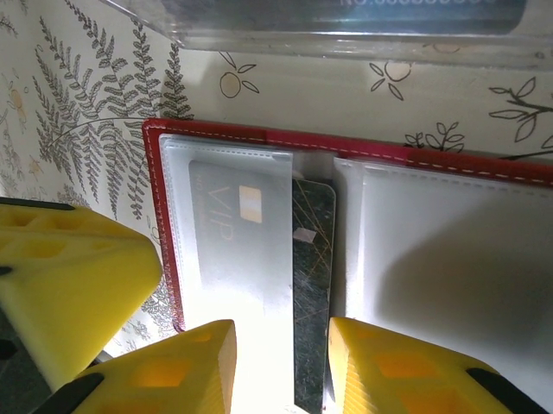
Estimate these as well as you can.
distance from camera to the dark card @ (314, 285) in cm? Approx. 10.5 cm.
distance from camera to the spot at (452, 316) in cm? Approx. 8.6 cm.
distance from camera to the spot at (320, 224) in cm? Approx. 9.6 cm.
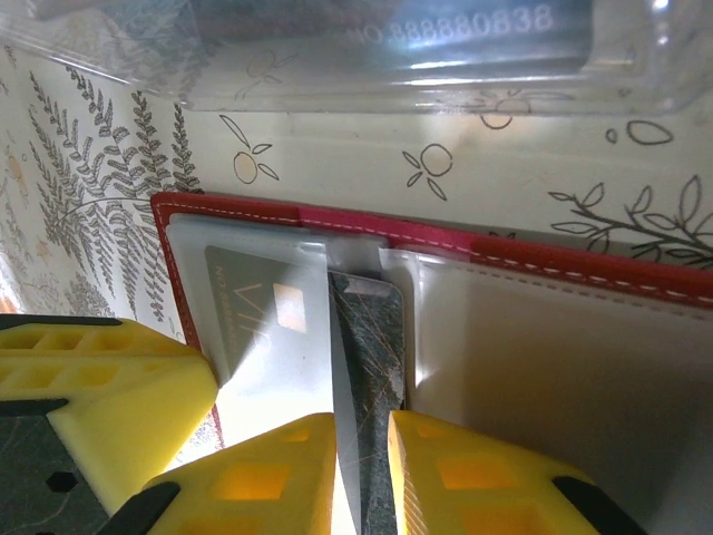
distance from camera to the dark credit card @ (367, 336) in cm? Approx. 9.0 cm.
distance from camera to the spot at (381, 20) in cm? Approx. 7.1 cm.
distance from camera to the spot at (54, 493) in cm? Approx. 10.0 cm.
